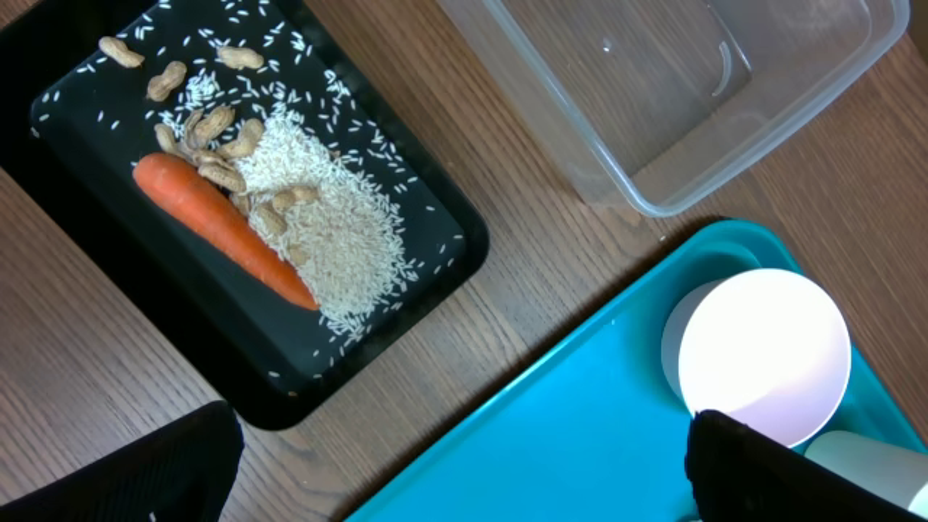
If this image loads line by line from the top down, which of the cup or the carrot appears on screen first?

The carrot.

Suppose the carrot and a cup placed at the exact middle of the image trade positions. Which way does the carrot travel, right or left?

Right.

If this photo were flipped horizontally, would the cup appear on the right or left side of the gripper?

Left.

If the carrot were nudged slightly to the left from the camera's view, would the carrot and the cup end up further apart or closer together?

Further apart.

